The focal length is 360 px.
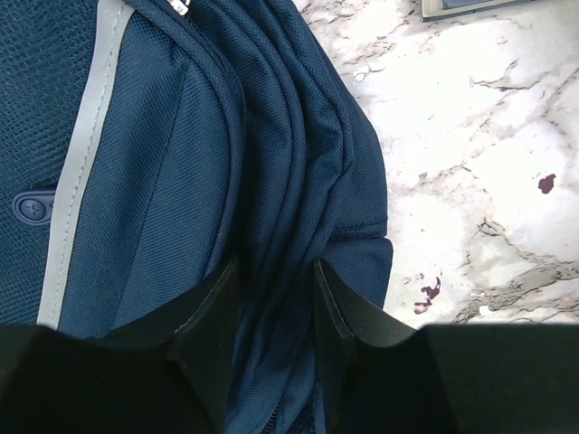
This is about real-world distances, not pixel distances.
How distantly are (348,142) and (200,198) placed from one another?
2.30 inches

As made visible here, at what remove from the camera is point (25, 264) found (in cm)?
14.6

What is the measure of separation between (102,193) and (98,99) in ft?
0.100

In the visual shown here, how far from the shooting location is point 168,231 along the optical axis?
12.5 centimetres

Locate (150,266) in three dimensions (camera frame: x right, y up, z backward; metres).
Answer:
(-0.052, -0.017, -0.130)

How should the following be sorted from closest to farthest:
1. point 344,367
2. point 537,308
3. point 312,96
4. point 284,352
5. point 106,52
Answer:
point 344,367 → point 106,52 → point 312,96 → point 284,352 → point 537,308

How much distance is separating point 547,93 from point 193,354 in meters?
0.181

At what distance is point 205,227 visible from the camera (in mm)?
123

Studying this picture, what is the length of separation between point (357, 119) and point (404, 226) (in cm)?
7.1

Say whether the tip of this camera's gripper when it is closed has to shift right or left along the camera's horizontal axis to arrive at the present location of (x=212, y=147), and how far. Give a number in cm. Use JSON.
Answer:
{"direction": "left", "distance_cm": 1.9}

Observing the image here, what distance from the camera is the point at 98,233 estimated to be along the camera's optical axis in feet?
0.406

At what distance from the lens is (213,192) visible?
11.9cm

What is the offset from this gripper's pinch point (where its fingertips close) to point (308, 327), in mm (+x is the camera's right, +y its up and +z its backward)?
(13, -26, -1)

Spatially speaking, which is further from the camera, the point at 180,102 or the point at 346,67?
the point at 346,67

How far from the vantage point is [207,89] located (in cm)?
10.9

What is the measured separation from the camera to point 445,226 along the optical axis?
0.184 m

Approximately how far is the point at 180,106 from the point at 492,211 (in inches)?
6.14

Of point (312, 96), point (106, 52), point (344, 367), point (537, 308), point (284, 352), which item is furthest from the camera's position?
point (537, 308)

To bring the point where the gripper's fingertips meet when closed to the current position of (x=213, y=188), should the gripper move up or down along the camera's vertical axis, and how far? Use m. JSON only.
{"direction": "up", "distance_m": 0.030}

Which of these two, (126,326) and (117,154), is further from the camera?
(117,154)

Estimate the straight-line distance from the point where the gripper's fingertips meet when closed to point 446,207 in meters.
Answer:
0.094

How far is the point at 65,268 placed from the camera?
0.426 feet

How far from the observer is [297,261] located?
0.143 metres

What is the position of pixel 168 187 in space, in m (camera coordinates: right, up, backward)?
(-0.042, 0.011, -0.120)

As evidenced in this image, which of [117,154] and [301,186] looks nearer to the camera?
[117,154]

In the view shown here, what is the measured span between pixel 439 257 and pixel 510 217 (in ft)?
0.132

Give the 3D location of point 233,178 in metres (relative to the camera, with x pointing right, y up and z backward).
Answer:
(-0.020, 0.015, -0.121)
